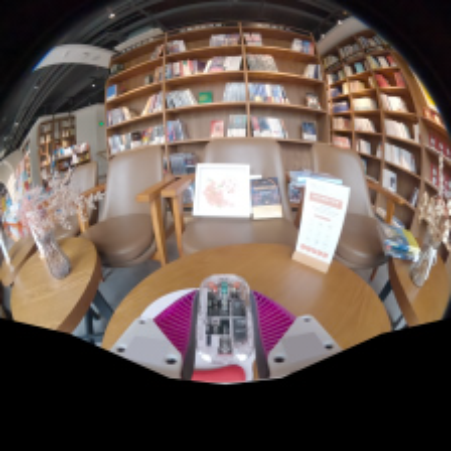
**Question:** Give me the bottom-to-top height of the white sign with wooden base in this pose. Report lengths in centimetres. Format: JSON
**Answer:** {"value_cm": 20.9}

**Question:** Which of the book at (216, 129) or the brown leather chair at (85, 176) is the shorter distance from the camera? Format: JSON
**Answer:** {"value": "brown leather chair"}

